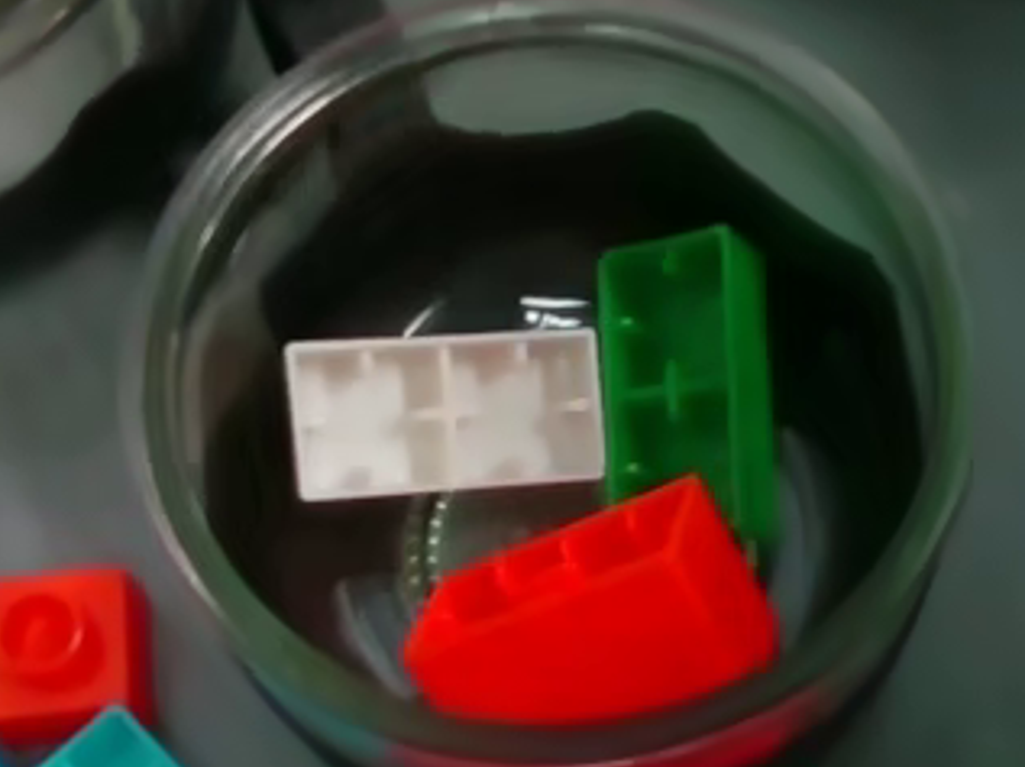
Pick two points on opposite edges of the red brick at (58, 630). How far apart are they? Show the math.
Actual size ≈ 1.7 cm
Opposite edges: (55, 572), (66, 737)
Size in pixels = √((66 − 55)² + (737 − 572)²) = 165 px
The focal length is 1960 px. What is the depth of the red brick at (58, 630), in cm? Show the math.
Depth = focal length × actual size ÷ size in pixels = 1960 × 1.7 ÷ 165 = 20.2 cm
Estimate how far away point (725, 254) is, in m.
0.205
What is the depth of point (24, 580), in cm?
20.3
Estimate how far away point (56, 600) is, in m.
0.204
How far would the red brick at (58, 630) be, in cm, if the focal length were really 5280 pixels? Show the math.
Depth = focal length × actual size ÷ size in pixels = 5280 × 1.7 ÷ 165 = 54.4 cm
